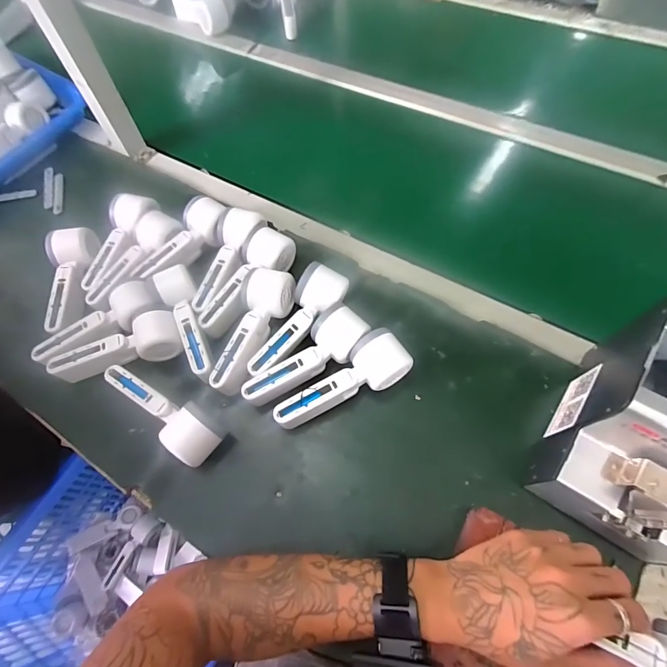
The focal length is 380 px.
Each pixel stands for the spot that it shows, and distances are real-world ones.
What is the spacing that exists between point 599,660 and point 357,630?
17.9 centimetres

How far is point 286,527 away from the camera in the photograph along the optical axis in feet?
1.302

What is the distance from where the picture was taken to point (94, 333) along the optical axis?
1.542 ft

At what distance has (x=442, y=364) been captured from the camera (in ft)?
1.577

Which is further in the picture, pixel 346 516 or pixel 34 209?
pixel 34 209

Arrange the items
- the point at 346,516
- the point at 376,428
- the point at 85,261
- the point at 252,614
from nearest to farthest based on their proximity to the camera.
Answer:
the point at 252,614, the point at 346,516, the point at 376,428, the point at 85,261

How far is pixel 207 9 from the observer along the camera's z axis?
0.775 metres

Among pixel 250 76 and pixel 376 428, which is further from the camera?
pixel 250 76

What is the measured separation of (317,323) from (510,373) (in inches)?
9.19

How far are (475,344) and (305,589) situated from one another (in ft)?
1.079

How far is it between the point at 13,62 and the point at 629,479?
3.592 feet

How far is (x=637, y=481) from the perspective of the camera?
1.057 ft

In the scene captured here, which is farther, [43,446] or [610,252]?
[43,446]

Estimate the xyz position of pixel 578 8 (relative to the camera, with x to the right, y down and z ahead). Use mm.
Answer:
(467, -621, 814)

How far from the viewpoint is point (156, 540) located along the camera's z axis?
2.759 ft

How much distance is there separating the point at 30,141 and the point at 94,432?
1.805 feet

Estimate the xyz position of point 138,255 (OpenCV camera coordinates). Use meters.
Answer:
(-0.269, -0.105, 0.517)

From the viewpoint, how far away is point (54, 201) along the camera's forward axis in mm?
620

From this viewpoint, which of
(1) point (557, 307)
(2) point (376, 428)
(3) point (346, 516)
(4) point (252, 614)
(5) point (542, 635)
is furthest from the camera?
(1) point (557, 307)

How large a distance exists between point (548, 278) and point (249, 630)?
581 mm

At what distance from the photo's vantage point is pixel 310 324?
1.527 feet

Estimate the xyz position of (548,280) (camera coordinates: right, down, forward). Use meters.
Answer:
(0.313, -0.074, 0.591)

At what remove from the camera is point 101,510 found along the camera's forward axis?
0.876 meters
